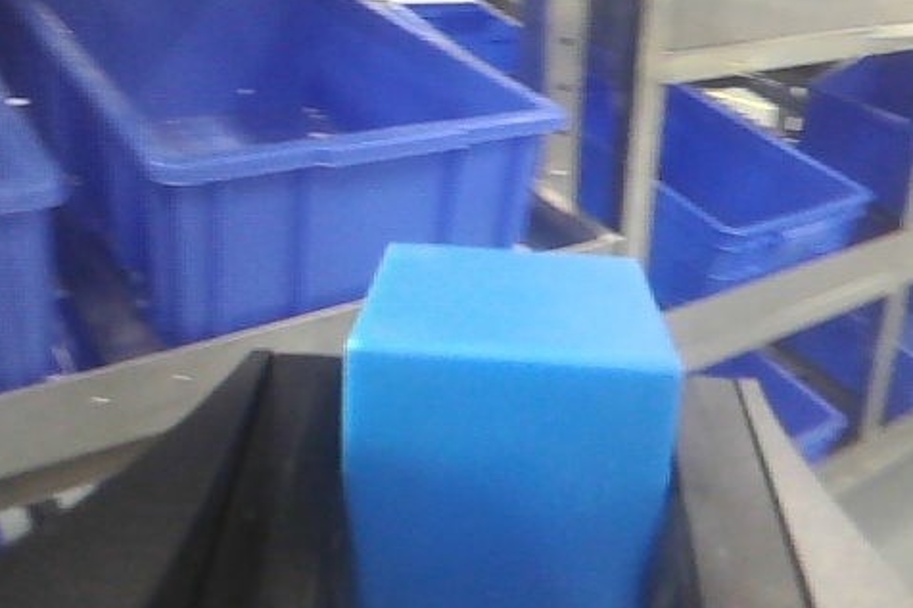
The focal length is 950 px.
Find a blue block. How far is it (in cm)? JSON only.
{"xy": [507, 447], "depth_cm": 9.3}
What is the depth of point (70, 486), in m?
0.672
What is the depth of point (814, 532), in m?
0.086
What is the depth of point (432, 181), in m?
0.797
